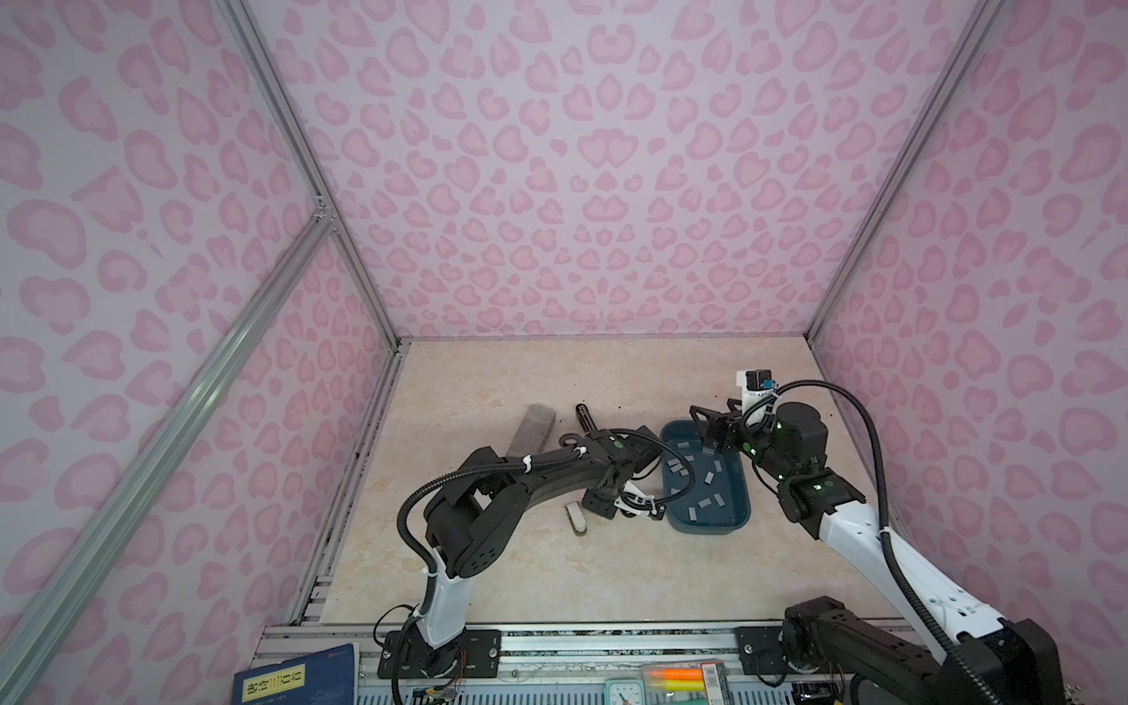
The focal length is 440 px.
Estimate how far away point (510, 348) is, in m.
1.223
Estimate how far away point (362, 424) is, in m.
1.113
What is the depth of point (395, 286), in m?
1.141
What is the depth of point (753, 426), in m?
0.706
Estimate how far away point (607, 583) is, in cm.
82.5
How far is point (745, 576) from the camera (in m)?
0.836
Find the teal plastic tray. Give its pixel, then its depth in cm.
(716, 500), 92.2 cm
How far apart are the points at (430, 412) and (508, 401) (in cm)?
19.1
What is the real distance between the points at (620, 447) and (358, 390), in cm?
76.8
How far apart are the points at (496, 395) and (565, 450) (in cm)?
54.0
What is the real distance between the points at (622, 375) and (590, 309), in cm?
20.6
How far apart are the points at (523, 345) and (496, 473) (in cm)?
72.0
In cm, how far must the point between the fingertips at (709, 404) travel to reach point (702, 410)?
6.7
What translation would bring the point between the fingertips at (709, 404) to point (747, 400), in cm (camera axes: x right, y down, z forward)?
3.0, -1.2, -10.2
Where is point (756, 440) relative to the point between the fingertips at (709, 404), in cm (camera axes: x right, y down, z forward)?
3.9, 4.9, -11.9
